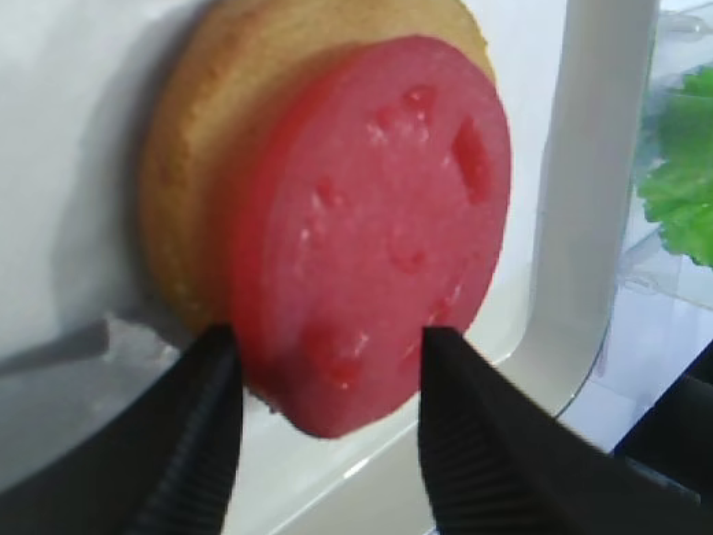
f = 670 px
Question: So how far away from us is the tomato slice at x=370, y=231 in this picture? Answer in a sentence. Don't guess: give "none" if it isn't shown.
Answer: I'd say 124 millimeters.

